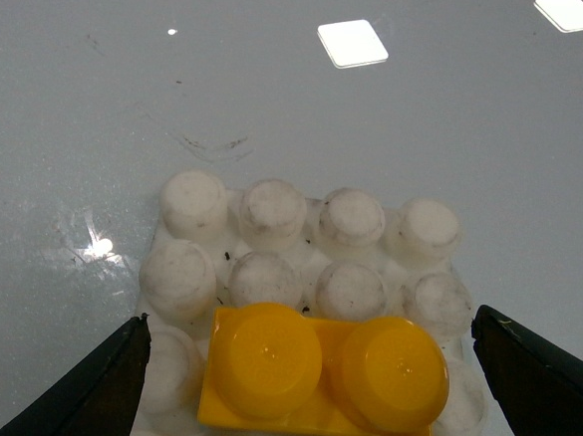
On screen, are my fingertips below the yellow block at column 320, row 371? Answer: No.
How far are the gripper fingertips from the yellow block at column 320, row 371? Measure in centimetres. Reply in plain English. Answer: The straight-line distance between the gripper tips and the yellow block at column 320, row 371 is 1.6 centimetres.
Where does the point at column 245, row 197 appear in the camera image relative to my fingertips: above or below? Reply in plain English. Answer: In the camera image, the point at column 245, row 197 is above the fingertips.
